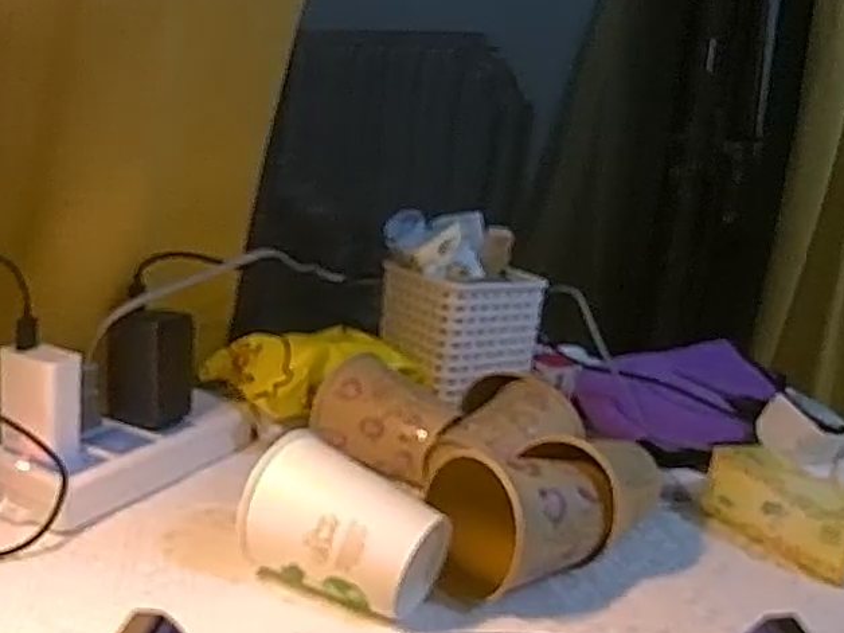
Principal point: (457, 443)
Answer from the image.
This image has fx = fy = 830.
**Hey, could you tell me where the power strip sits relative to the gripper camera? Give me x, y, z in centimetres, with the axes defined as x right, y up, z forward.**
(-18.4, -2.1, 42.0)

**Express the location of the white cup relative to the camera as a 3D vector in centimetres, with the axes being x right, y up, z forward.**
(-4.9, -4.7, 34.8)

